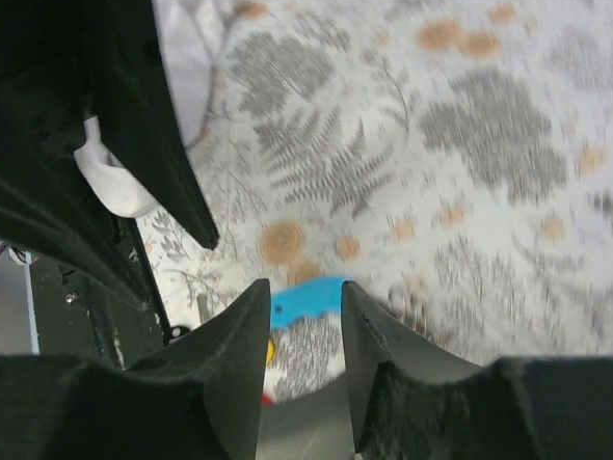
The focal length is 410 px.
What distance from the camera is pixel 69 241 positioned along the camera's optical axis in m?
0.142

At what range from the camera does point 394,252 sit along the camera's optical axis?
0.946 ft

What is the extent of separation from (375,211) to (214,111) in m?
0.227

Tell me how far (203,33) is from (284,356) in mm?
390

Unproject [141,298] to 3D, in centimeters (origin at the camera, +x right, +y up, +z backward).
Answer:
(-6.2, -2.6, -15.3)

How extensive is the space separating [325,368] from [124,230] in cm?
25.1

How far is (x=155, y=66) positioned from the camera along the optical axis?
0.495 feet

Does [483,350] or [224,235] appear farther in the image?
[224,235]

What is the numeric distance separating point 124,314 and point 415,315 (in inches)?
9.66

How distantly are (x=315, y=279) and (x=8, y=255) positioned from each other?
14.55 inches

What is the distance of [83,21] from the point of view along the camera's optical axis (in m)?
0.144

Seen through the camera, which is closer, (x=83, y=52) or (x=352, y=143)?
(x=83, y=52)

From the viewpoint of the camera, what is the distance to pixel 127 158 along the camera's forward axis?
0.594 feet

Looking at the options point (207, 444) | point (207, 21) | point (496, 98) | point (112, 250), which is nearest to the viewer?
point (207, 444)

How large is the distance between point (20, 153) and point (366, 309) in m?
0.112

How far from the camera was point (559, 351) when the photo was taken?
0.225 metres

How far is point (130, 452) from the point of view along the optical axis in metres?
0.041

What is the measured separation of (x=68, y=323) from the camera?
1.199ft

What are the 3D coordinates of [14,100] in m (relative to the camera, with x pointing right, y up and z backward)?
(-0.104, 0.046, -0.144)

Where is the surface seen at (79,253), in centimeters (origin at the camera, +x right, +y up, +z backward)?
(-8.3, -0.9, -14.7)

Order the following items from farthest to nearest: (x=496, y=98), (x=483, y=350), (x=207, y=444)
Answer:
(x=496, y=98)
(x=483, y=350)
(x=207, y=444)

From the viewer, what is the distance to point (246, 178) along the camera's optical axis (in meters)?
0.374

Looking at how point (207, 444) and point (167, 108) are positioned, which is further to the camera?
point (167, 108)
